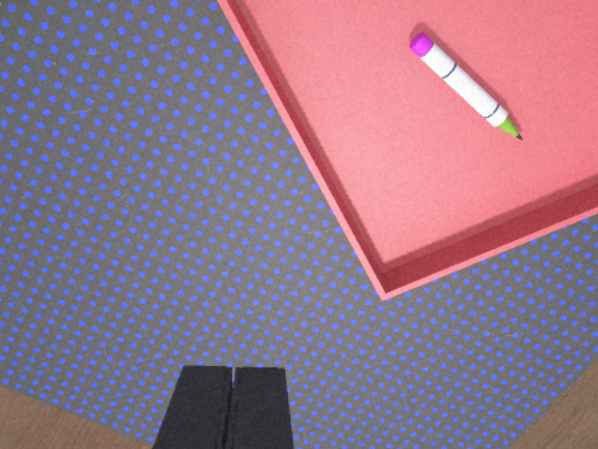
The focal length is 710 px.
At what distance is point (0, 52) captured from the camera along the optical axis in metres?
0.408

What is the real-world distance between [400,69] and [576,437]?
1222mm

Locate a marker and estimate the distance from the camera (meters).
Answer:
(462, 83), 0.399 meters

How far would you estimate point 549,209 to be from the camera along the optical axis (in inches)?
17.42

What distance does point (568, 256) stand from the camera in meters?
0.470

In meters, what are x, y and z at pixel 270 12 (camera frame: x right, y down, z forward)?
(-0.016, -0.117, 0.392)

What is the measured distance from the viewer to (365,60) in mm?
405

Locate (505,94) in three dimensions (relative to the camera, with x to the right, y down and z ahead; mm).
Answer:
(120, -76, 413)

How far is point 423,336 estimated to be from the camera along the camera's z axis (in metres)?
0.503

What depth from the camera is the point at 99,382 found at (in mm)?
525

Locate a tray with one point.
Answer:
(502, 20)

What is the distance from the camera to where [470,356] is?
0.511 meters

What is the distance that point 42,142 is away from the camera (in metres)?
0.434
